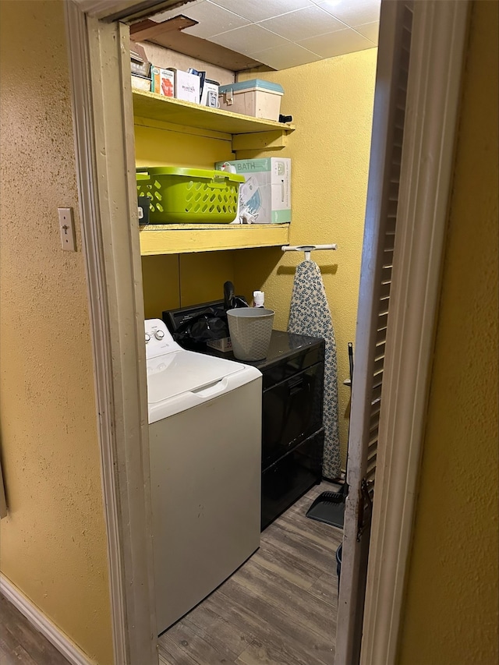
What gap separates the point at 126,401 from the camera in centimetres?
125

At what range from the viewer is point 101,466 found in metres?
1.29

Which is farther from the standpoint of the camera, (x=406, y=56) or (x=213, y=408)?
(x=213, y=408)

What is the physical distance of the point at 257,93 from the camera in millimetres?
2205

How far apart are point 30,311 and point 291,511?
169 centimetres

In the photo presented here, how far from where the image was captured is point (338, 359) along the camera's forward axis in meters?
2.57

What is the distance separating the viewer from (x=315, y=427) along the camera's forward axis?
253cm

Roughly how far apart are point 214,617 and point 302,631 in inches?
13.6

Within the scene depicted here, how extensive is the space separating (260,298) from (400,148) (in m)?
1.86

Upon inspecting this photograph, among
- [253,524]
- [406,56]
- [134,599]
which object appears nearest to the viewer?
[406,56]

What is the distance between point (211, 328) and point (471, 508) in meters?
1.77

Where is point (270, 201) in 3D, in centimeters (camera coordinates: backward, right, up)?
(-239, 11, 67)

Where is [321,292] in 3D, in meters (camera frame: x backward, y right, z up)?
(-2.49, 0.39, 0.21)

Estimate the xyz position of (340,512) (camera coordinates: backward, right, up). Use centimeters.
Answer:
(-238, 47, -93)

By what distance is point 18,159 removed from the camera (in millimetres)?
1276

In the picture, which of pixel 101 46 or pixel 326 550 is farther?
pixel 326 550

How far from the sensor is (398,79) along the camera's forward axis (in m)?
0.67

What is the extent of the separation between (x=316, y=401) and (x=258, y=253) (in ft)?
3.02

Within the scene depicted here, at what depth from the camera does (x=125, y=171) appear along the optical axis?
3.74 feet

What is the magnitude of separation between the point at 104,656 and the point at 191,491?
1.87 feet

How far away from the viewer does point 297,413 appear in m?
2.33

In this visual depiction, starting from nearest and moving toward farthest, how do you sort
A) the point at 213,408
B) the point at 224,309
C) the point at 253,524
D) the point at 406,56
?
the point at 406,56
the point at 213,408
the point at 253,524
the point at 224,309

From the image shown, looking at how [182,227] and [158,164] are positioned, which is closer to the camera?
[182,227]
